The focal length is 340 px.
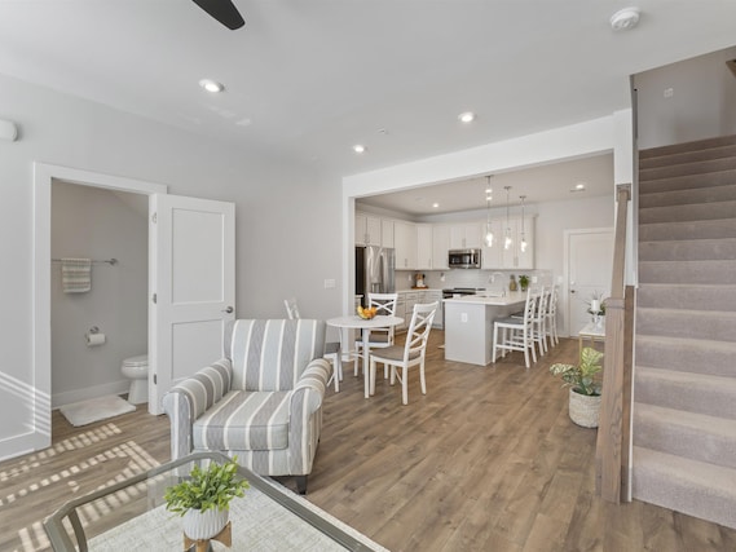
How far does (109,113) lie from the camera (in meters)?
3.03

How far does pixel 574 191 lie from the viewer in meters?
5.72

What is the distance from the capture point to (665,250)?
3.03 metres

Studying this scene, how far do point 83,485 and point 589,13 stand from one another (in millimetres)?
3990

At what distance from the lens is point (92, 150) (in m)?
2.94

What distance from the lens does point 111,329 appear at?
382cm

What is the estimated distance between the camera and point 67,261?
3476mm

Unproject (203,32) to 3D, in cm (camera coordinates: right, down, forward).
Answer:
(-96, -144, 208)

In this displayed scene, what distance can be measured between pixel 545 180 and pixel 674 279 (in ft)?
8.92

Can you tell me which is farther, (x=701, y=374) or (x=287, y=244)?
(x=287, y=244)

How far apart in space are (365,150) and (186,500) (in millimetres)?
3664

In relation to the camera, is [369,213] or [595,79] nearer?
[595,79]

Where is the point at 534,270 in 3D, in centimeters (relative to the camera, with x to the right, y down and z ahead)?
(338, -11, 675)

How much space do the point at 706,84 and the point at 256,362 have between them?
6326mm

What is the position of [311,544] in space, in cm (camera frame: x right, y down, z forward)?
(-24, 117, 150)

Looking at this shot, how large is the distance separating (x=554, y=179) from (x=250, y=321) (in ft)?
15.5

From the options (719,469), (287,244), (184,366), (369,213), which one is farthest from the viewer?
(369,213)

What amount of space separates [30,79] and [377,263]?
4.87 meters

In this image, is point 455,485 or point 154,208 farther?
point 154,208

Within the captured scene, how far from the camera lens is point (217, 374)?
2.32 meters

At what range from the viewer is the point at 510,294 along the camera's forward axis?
616 cm

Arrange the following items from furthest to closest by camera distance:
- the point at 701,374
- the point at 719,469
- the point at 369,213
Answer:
the point at 369,213
the point at 701,374
the point at 719,469

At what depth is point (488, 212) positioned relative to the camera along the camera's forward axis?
721 centimetres
